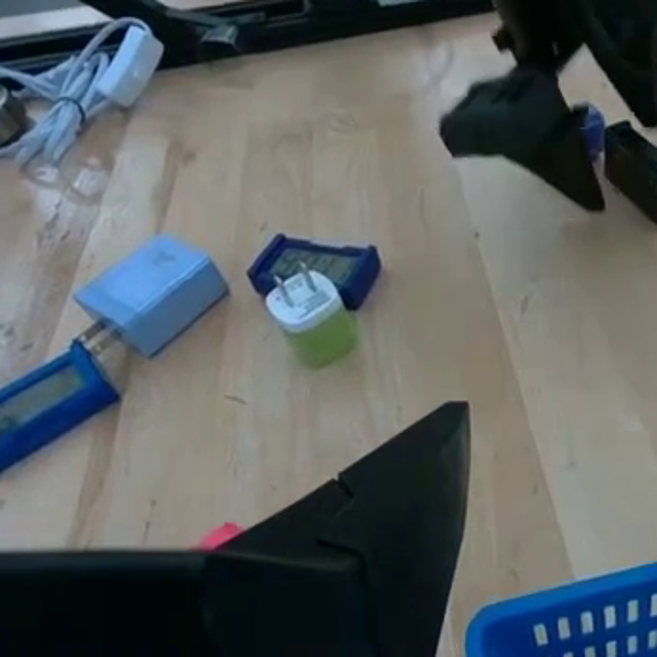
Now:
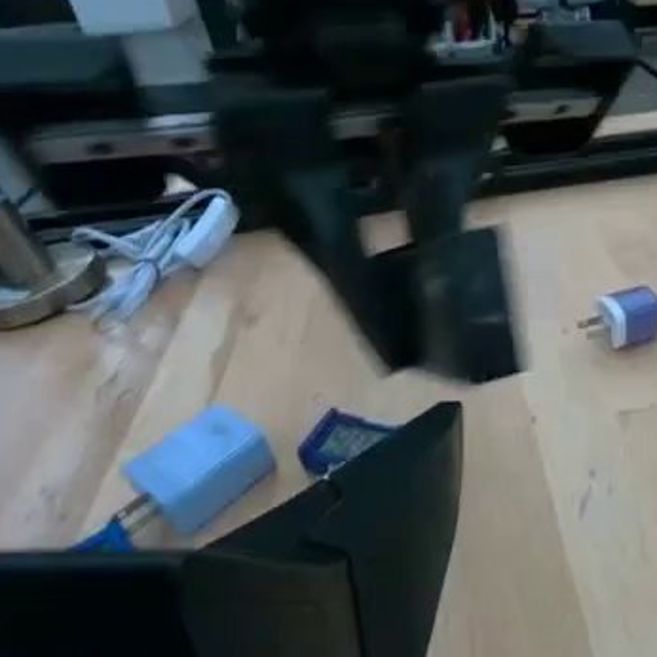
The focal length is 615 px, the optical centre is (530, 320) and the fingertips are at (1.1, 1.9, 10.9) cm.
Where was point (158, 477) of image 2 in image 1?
[113, 303]
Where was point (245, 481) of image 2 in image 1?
[200, 305]
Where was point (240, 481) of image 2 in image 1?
[194, 305]
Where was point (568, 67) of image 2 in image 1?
out of view
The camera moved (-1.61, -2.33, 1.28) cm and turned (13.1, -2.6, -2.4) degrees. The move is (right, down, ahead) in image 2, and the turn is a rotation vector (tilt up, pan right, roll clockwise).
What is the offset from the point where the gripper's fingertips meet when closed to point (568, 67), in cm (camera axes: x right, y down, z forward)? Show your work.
In image 1: out of view, so can't triangulate
Depth by eye ≈ 20.6 cm
Right of the camera = (x − centre x) × depth ÷ focal length = (568 − 530) × 20.6 ÷ 615 = 1.3 cm
Down from the camera = (y − centre y) × depth ÷ focal length = (67 − 320) × 20.6 ÷ 615 = -8.5 cm
Offset = (right, down, depth) − fingertips = (1.3, -8.5, 20.6) − (1.1, 1.9, 10.9) = (0.2, -10.4, 9.7) cm
Would the fingertips close on that exact spot? no
